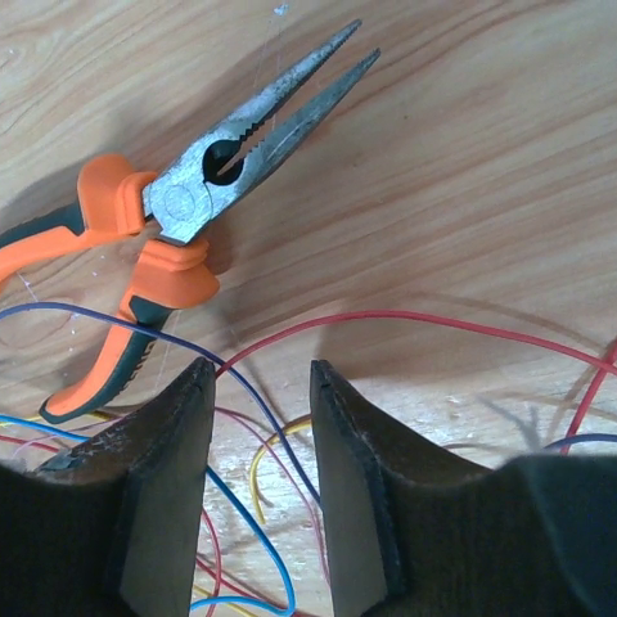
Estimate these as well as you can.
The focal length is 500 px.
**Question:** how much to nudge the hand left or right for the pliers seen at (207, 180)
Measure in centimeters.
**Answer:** Left by 0.8 cm.

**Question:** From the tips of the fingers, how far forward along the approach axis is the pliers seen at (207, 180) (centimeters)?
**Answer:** Approximately 2.1 cm.

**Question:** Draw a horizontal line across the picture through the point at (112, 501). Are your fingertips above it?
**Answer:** Yes.

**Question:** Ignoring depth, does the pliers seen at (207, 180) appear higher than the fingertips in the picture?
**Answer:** Yes.

